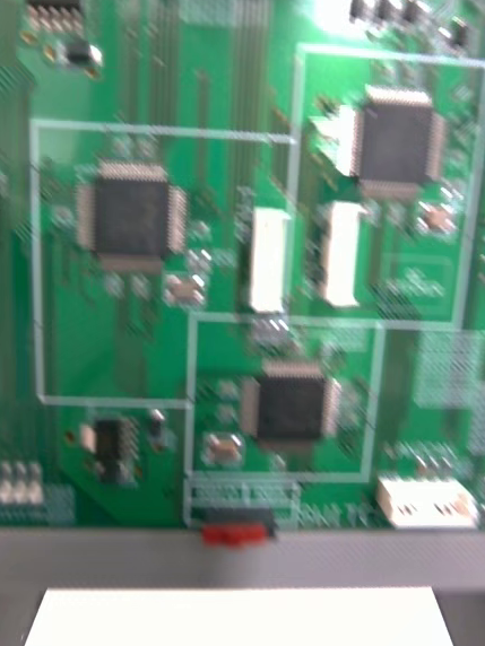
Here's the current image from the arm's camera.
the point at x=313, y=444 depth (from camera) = 6.4 cm.
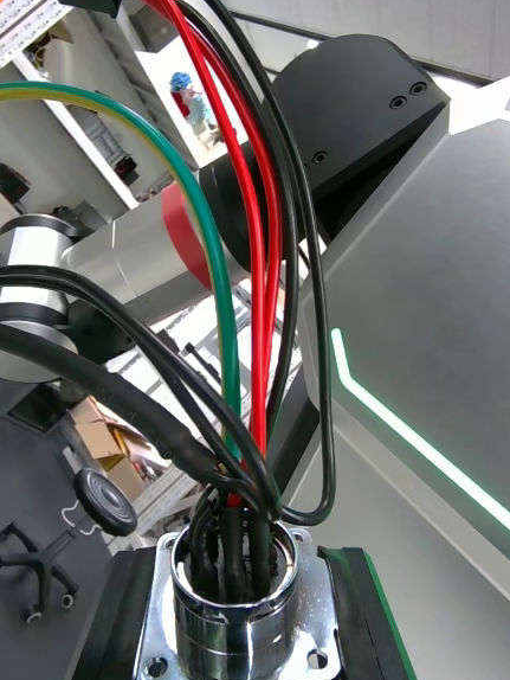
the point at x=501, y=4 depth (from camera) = 238.8 cm.
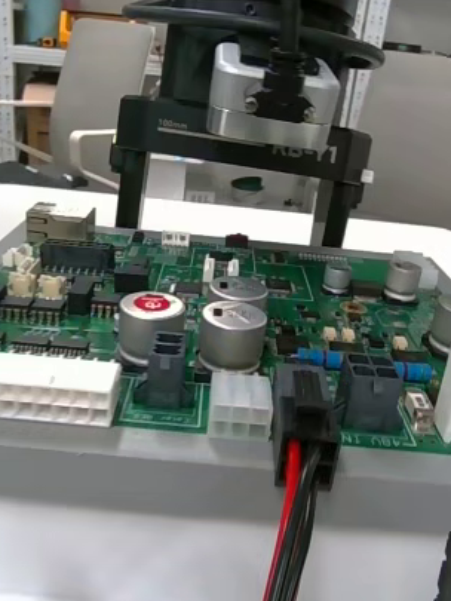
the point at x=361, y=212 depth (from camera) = 189.1 cm.
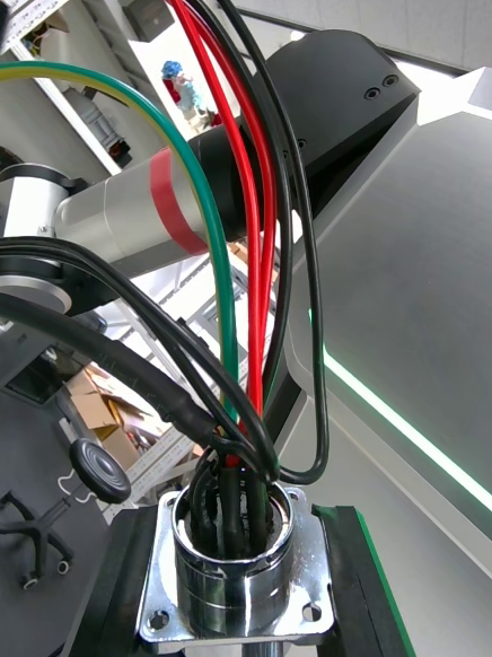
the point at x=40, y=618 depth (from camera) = 175.7 cm.
